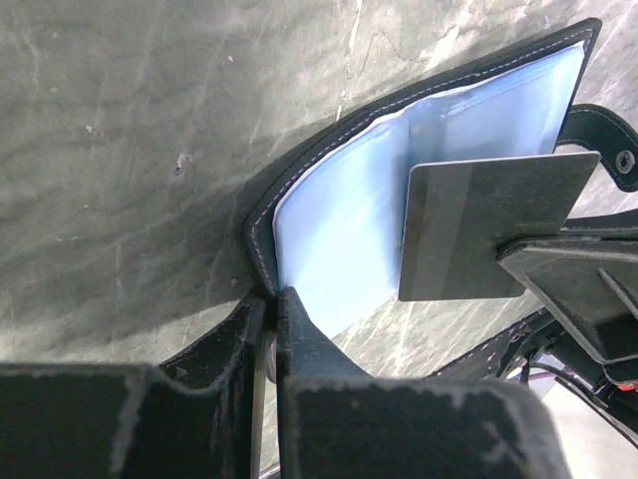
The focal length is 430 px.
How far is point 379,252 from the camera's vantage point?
17.4cm

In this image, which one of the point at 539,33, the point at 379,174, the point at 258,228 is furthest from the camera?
the point at 539,33

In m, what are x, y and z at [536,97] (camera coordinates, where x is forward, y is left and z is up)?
(0.161, -0.079, 0.052)

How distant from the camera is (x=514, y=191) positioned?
0.153 m

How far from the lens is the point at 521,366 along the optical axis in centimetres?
46.6

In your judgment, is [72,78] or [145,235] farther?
[145,235]

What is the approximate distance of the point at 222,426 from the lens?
0.048 metres

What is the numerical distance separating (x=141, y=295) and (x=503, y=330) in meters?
0.350

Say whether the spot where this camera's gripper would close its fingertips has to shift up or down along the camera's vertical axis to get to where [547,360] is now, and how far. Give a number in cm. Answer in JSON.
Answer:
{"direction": "down", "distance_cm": 11.5}

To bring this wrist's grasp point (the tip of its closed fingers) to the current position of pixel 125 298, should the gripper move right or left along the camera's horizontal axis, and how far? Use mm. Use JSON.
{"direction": "left", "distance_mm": 40}

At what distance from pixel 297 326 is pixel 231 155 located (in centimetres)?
4.9

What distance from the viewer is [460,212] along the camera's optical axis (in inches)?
6.35

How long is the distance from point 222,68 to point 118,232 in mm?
48

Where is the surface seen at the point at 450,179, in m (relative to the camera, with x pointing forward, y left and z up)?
(0.150, -0.045, 0.021)

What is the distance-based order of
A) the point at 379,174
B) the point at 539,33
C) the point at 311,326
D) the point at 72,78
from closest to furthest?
the point at 72,78, the point at 311,326, the point at 379,174, the point at 539,33

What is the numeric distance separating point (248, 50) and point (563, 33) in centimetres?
12.4

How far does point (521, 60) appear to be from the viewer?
0.501ft

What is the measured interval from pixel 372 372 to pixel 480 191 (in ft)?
0.484

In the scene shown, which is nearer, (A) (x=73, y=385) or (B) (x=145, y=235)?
(A) (x=73, y=385)

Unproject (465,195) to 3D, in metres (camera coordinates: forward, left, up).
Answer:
(0.156, -0.051, 0.016)

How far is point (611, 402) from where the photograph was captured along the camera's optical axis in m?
0.424

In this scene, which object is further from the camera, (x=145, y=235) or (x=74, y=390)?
(x=145, y=235)

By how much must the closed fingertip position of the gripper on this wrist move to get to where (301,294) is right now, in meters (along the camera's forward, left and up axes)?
(0.006, -0.009, -0.001)

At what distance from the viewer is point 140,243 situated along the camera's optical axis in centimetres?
11.3

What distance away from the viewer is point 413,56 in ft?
0.440

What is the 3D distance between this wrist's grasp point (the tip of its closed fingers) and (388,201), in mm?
52
